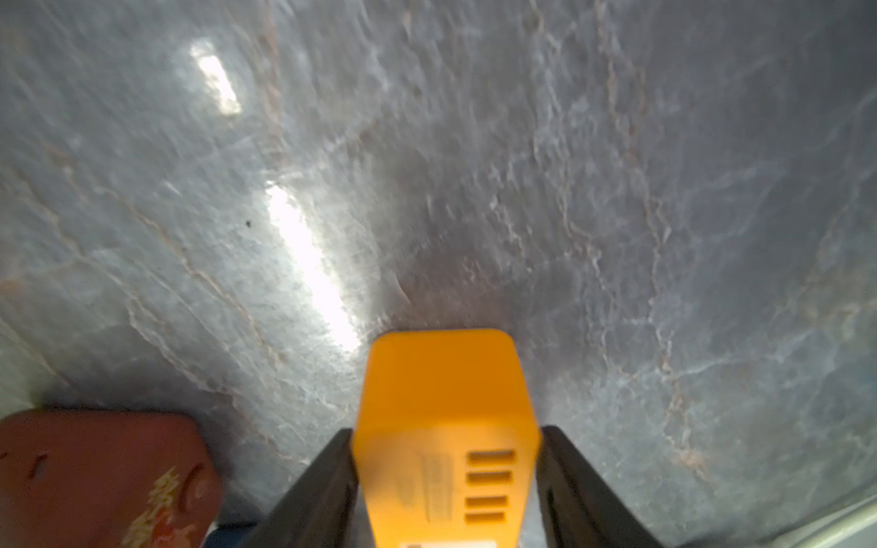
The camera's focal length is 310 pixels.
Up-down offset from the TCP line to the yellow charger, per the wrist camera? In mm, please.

Up by 19 mm.

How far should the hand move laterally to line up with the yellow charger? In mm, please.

Right by 1 mm.

